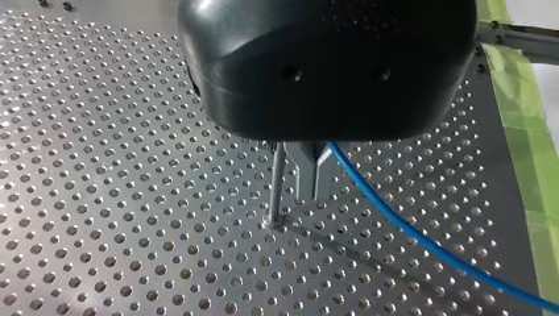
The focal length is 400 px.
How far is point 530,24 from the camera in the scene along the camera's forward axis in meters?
0.533

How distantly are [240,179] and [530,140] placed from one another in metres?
0.303

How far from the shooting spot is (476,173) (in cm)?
39.0

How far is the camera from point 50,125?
386 millimetres

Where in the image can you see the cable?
(414, 233)

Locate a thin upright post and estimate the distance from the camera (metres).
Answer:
(277, 188), 0.302 metres

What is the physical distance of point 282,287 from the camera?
317mm

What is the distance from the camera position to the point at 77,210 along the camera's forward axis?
341 mm

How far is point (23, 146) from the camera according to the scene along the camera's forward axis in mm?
370

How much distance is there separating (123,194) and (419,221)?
26.2 centimetres

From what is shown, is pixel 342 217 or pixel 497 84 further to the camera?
pixel 497 84

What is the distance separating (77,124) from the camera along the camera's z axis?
38.9cm

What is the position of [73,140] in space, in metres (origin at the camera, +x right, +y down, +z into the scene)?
(-0.198, -0.029, 0.378)

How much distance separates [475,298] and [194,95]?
1.056 ft

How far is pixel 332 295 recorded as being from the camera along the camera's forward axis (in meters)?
0.315

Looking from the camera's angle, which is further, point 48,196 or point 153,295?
point 48,196

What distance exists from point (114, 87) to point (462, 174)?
36.1cm

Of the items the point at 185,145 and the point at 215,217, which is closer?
the point at 215,217

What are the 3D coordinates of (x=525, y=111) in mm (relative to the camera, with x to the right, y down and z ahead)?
(264, -65, 440)
